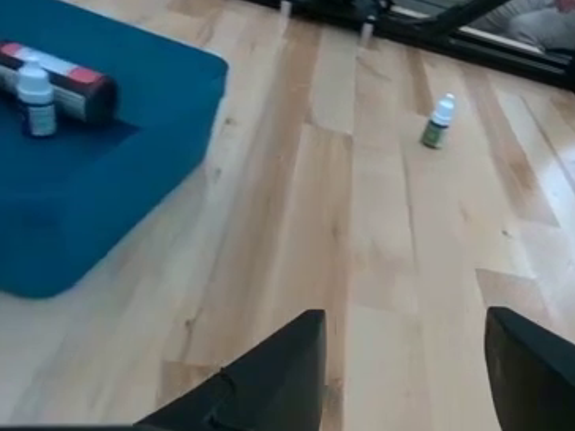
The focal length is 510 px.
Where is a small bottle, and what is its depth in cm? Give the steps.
Location: (432, 138)
Edge pixels: (428, 146), (451, 94)
Size in pixels = √((451 − 428)² + (146 − 94)²) = 57 px
Physical size ≈ 5.0 cm
Distance from the camera = focal length × physical size / size in pixels = 510 × 5.0 / 57 = 44.7 cm
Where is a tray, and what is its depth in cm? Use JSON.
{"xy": [15, 221], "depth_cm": 19.8}
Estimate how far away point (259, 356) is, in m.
0.081
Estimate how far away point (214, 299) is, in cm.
26.7
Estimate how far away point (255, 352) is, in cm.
8.3
